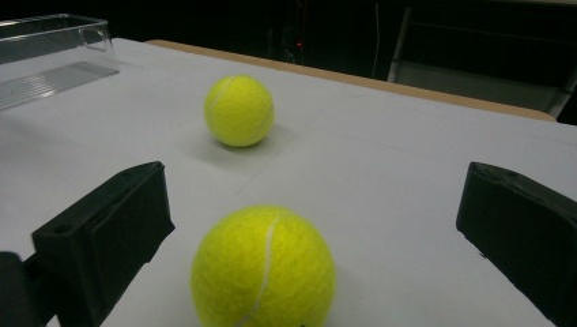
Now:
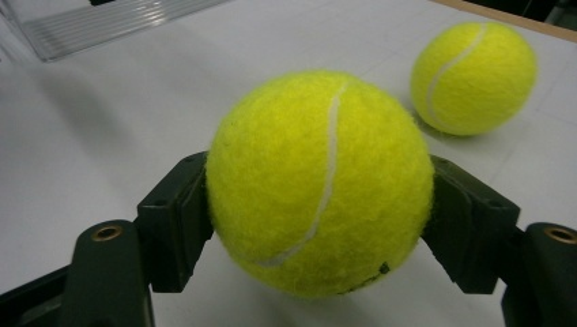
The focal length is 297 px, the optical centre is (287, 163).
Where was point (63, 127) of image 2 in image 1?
out of view
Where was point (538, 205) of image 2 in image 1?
[286, 177]
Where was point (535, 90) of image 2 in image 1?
[309, 113]
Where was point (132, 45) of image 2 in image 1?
out of view
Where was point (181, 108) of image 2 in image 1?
[33, 161]
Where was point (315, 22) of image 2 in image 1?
[163, 89]
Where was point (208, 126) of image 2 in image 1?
[56, 170]
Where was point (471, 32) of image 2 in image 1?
[223, 81]
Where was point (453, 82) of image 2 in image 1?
[217, 111]
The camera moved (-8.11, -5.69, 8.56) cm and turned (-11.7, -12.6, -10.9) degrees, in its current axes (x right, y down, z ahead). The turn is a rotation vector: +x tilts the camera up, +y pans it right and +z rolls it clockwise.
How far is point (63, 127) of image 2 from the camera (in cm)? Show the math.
In image 1: out of view, so can't triangulate
Estimated depth ≈ 19.3 cm
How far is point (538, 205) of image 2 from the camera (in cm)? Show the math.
In image 1: (286, 177)
Lens distortion: small
With the camera's turn undone = (286, 177) rotated by (11.7, 12.6, 10.9) degrees = (356, 122)
Shift in x = 356 − 538 = -182 px
Pixels from centre = 356 − 287 = 69 px
Depth = (focal length × move right − pixels from centre × move ahead) ÷ shift = (297 × (-8.11) − 69 × 8.56) ÷ (-182) = (-2408.67 − 590.64) ÷ (-182) = -2999.31 ÷ (-182) = 16.5 cm
